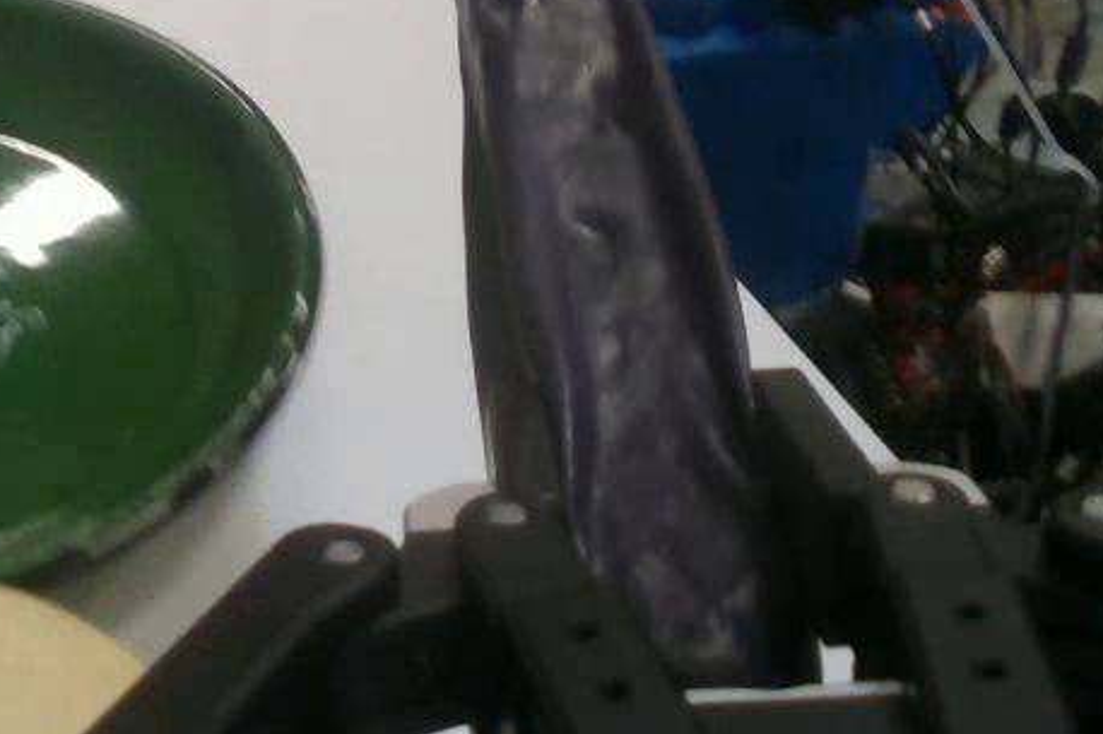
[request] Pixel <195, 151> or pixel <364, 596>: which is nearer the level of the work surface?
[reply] It's pixel <195, 151>.
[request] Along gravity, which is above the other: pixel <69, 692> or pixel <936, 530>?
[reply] Pixel <936, 530> is higher.
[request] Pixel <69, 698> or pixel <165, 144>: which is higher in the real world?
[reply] It's pixel <69, 698>.
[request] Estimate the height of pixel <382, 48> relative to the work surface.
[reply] Its height is 0.000 meters.
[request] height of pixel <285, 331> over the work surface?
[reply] Its height is 0.030 meters.
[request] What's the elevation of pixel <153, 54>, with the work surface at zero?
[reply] It's 0.031 meters up.
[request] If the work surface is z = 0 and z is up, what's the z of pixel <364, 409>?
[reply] Its height is 0.000 meters.
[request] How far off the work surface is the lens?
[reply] The camera is at 0.307 meters.
